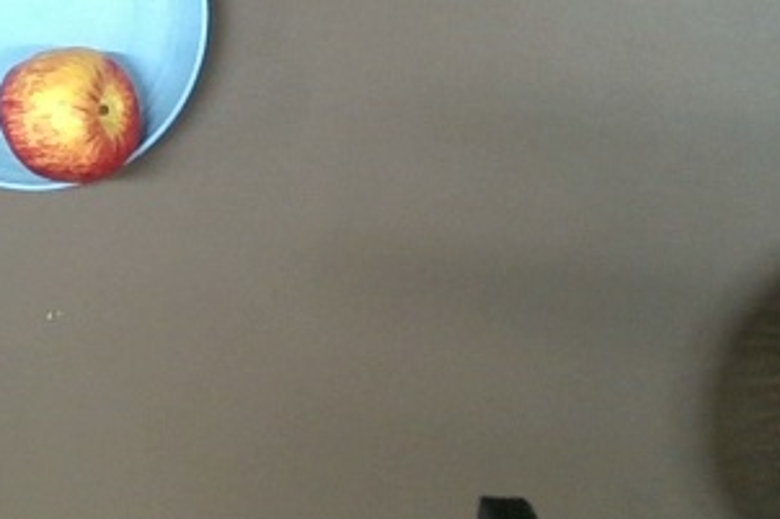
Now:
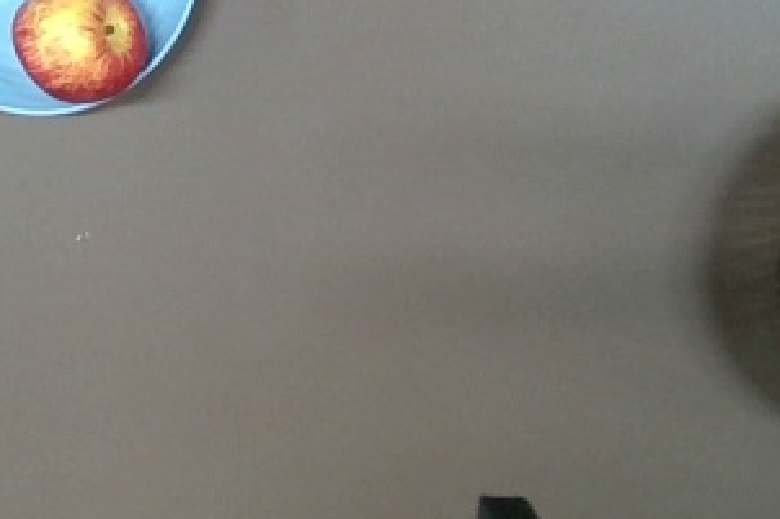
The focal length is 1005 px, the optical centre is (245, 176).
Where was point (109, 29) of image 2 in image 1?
[104, 109]
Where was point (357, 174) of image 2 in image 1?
[353, 276]
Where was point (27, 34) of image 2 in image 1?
[14, 106]
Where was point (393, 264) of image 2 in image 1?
[382, 373]
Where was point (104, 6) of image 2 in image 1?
[101, 84]
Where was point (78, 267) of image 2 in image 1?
[46, 347]
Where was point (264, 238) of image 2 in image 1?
[248, 334]
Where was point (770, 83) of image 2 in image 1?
out of view
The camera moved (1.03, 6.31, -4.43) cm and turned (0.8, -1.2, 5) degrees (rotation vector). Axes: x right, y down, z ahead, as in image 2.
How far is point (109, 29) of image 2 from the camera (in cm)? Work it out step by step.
In image 1: (104, 109)
Lens distortion: small
Without the rotation = (104, 109) rotated by (-0.8, 1.2, -5) degrees = (121, 135)
Shift in y = 135 − 29 = 106 px
Pixels from centre = 135 − 176 = -41 px
Depth = (focal length × move down − pixels from centre × move ahead) ÷ shift = (1005 × 6.31 − (-41) × (-4.43)) ÷ 106 = (6341.55 − 181.63) ÷ 106 = 6159.92 ÷ 106 = 58.1 cm
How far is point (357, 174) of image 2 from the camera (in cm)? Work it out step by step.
In image 1: (353, 276)
Lens distortion: small
Without the rotation = (353, 276) rotated by (-0.8, 1.2, -5) degrees = (383, 280)
Shift in y = 280 − 174 = 106 px
Pixels from centre = 280 − 176 = 104 px
Depth = (focal length × move down − pixels from centre × move ahead) ÷ shift = (1005 × 6.31 − 104 × (-4.43)) ÷ 106 = (6341.55 − (-460.72)) ÷ 106 = 6802.27 ÷ 106 = 64.2 cm
